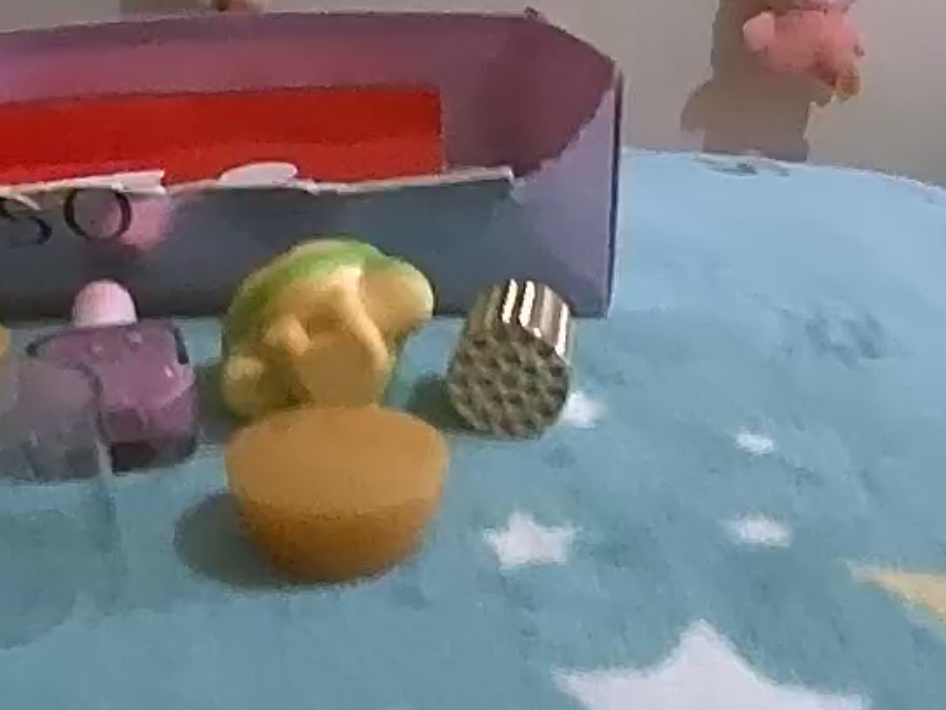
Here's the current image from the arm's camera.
Prompt: To set a block down between the orange puck and the gold cylinder located at (510,356) in the image, which side of the orange puck should it go on, right or left?
Response: right

Prompt: Sorting the image centre and the green-yellow toy by x ascending, which comes first, the centre or the object?
Response: the object

Prompt: Which side, right or left, should the arm veer to avoid clipping the green-yellow toy?
Response: right

Prompt: Sweeping the gripper from the image's right edge toward its left edge, which object does it meet first, the gold cylinder located at (510,356) or the orange puck?
Response: the gold cylinder

